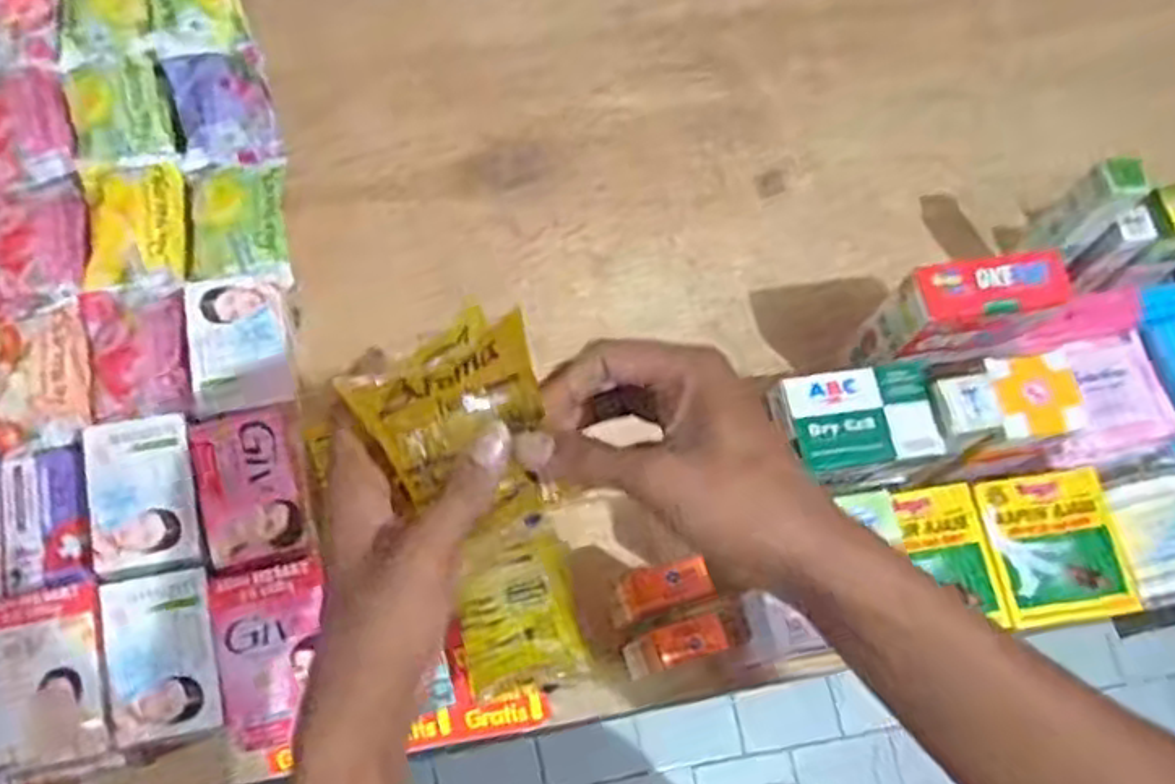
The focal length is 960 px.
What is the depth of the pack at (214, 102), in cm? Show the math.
Edge pixels: (211, 53), (239, 166)
True span ≈ 8.3 cm
Apparent span = √((239 - 211)² + (166 - 53)²) = 116 px
Distance from the camera = focal length × true span / apparent span = 960 × 8.3 / 116 = 68.7 cm
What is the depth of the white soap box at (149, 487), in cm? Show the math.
Edge pixels: (130, 419), (150, 574)
True span ≈ 9.6 cm
Apparent span = √((150 - 130)² + (574 - 419)²) = 156 px
Distance from the camera = focal length × true span / apparent span = 960 × 9.6 / 156 = 59.1 cm
